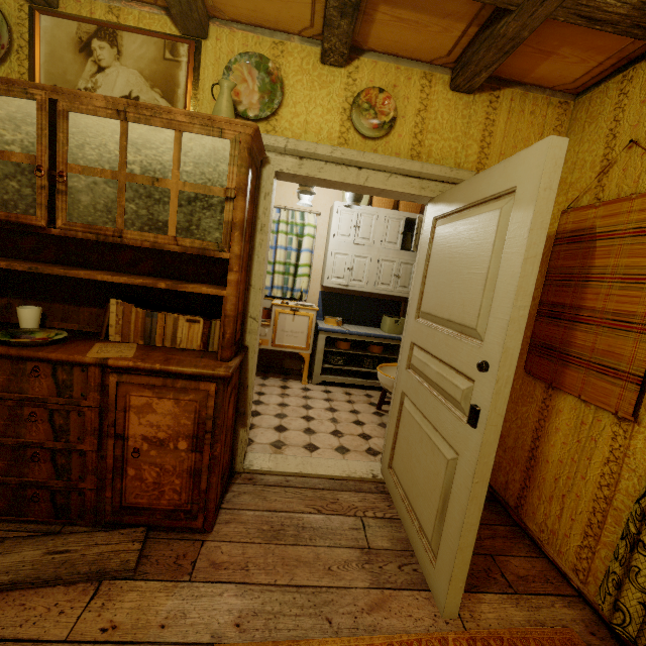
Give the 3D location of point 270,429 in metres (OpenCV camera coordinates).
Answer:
(-0.50, 1.01, 3.06)

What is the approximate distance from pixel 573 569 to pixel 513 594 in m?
0.41

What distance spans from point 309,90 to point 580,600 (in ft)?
10.8

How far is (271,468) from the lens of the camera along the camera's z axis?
95.3 inches

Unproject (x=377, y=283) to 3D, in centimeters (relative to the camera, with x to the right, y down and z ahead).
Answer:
(74, -55, 443)

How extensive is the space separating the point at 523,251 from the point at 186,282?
5.74ft

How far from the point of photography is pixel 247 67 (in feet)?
6.47

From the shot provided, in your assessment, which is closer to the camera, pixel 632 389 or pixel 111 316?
pixel 632 389

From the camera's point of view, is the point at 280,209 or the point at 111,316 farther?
the point at 280,209

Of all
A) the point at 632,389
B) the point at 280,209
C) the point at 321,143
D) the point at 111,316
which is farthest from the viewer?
the point at 280,209

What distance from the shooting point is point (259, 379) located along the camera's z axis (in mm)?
4383

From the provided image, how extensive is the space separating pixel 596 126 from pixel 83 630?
3661mm

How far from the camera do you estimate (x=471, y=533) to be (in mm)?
1429

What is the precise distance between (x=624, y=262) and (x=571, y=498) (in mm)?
1340

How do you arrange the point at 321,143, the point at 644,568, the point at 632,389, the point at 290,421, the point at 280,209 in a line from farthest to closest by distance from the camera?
the point at 280,209 > the point at 290,421 > the point at 321,143 > the point at 632,389 > the point at 644,568

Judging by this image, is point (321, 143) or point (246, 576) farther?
point (321, 143)

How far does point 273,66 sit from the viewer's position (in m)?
1.96

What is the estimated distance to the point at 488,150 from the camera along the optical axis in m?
2.19

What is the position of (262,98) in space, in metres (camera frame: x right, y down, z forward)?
(-0.37, -1.40, 2.01)

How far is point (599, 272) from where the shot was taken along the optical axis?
5.99 ft

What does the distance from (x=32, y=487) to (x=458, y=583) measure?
7.13 feet

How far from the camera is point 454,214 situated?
6.24 feet

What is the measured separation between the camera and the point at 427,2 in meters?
1.63
